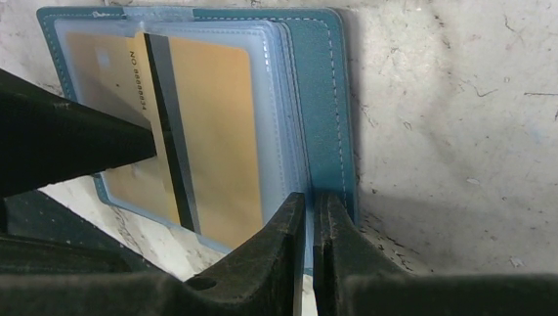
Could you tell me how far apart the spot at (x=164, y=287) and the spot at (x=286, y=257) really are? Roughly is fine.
6 cm
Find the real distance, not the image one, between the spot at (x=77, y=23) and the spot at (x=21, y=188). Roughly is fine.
7 cm
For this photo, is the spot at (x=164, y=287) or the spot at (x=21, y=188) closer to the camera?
The spot at (x=164, y=287)
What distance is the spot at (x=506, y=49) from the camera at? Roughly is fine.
10 cm
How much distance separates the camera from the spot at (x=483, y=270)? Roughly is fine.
13 cm
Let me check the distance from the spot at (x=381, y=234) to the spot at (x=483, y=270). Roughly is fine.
4 cm
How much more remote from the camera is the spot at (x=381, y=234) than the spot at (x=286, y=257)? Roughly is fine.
5 cm
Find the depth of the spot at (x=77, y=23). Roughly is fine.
19 cm
